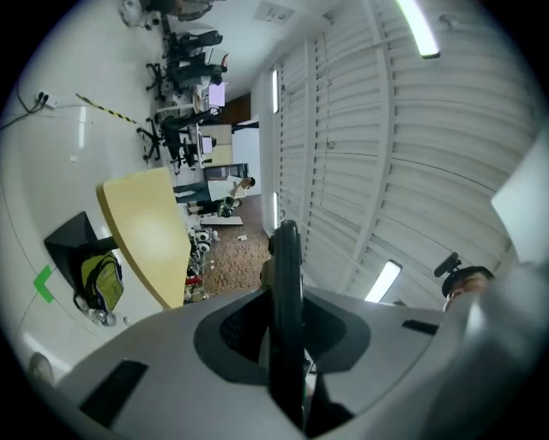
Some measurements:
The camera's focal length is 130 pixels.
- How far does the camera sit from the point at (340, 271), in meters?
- roughly 2.42 meters
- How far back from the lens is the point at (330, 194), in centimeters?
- roughly 233 centimeters
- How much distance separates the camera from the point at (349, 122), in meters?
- roughly 1.55 meters
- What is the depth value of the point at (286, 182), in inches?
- roughly 146 inches
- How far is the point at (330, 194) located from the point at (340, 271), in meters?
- roughly 1.58 meters
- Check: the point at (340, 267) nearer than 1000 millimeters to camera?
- no
